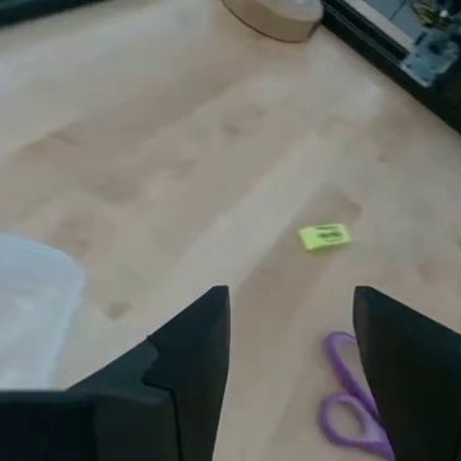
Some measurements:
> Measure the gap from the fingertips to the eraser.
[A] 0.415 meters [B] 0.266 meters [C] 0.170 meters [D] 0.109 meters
[B] 0.266 meters
